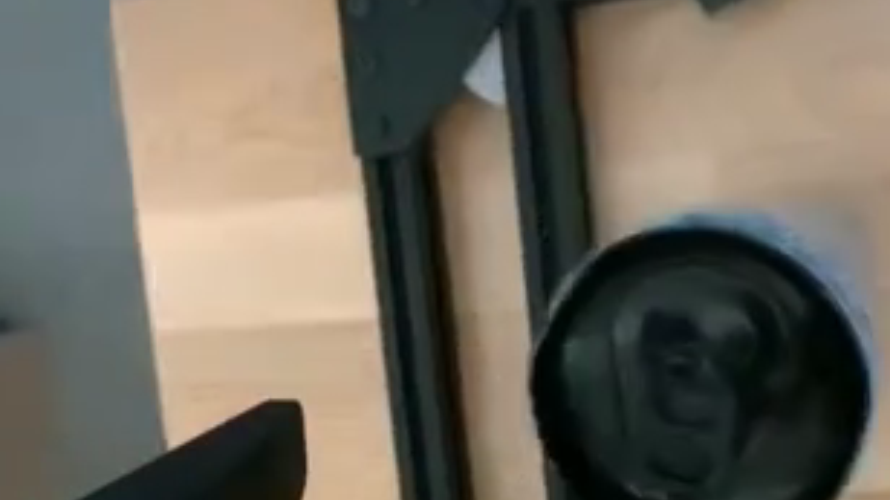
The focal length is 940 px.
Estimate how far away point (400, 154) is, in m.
0.322
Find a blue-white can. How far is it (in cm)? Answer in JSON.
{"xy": [703, 382], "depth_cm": 15.3}
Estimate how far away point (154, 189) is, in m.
0.379
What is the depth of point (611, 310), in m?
0.160
